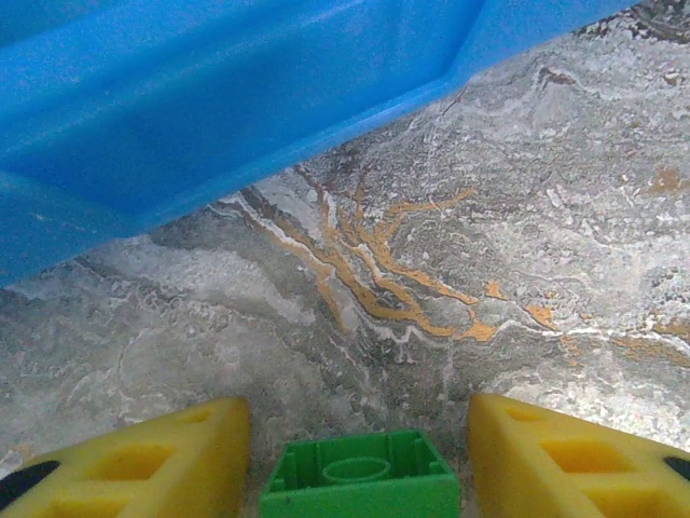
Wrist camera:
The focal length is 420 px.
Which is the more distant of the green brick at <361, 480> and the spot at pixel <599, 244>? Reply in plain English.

My answer is the spot at pixel <599, 244>.

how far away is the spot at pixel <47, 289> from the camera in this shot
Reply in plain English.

Estimated at 10.1 cm.

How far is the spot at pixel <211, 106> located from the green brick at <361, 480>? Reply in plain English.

About 6.5 cm apart.

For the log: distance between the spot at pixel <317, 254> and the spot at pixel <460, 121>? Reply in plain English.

The distance is about 5.0 cm.

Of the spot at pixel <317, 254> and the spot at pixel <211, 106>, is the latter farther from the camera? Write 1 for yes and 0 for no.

0

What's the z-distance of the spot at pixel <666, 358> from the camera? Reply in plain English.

About 10.0 cm.

